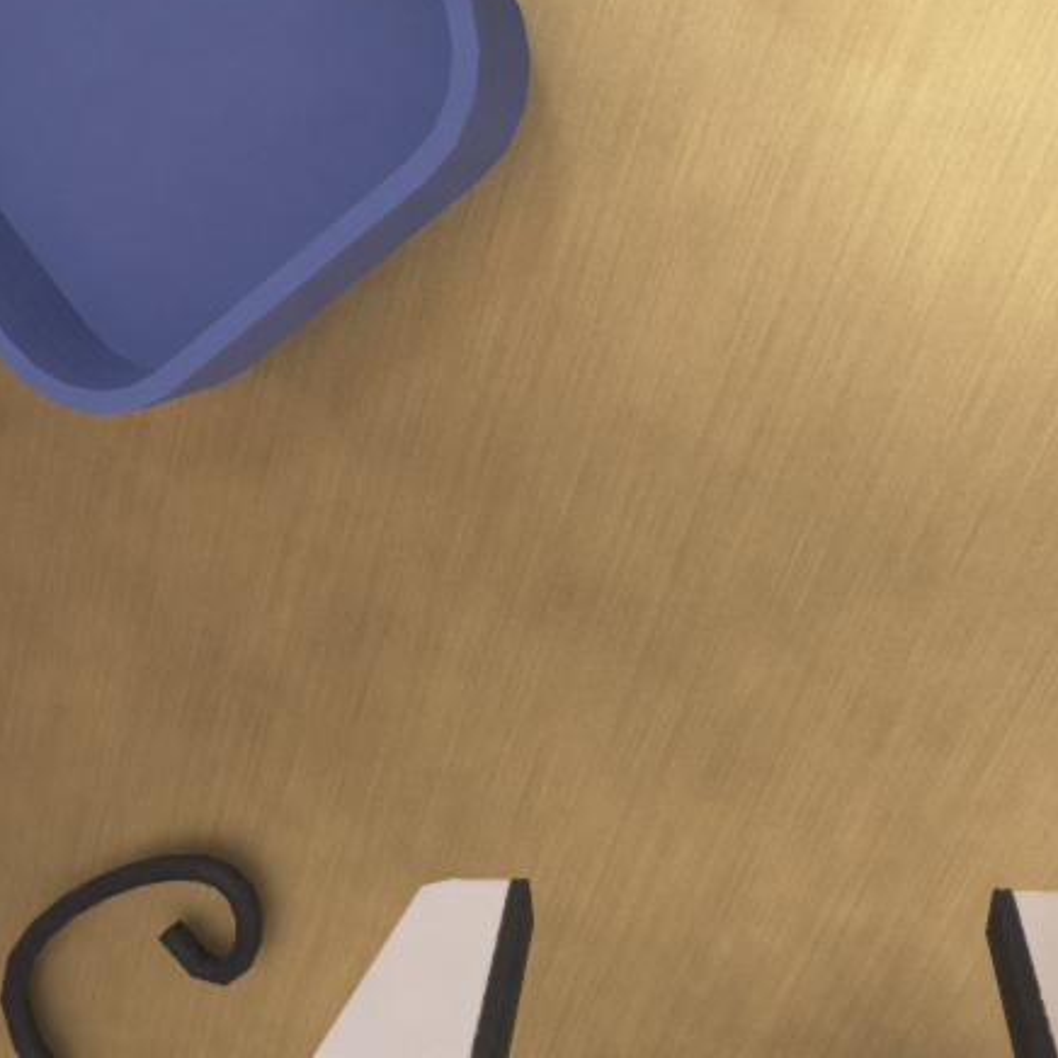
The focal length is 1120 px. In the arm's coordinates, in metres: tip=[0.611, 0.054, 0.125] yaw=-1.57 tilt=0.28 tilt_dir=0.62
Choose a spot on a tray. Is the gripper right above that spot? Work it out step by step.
Tray: at (192, 117)
Spot straight below the gripper: (828, 608)
Offset right in the picture ≈ -0.097 m
Offset up in the picture ≈ 0.072 m
Picture right, in the arm's axes = (cos(yaw), sin(yaw)) = (cos(-1.57), sin(-1.57)) = (0.001, -1.000)
Picture up, in the arm's axes = (-sin(yaw), cos(yaw)) = (1.000, 0.001)
Move = offset right × picture right + offset up × picture up = -0.097 × (0.001, -1.000) + 0.072 × (1.000, 0.001) = (0.072, 0.097) m
Target = tip + move = (0.611, 0.054) + (0.072, 0.097) = (0.683, 0.151) m
Length of the move = √(0.072² + 0.097²) = 0.121 m
Lined up (within 0.02 m)? 0.121 ≥ 0.02, so no
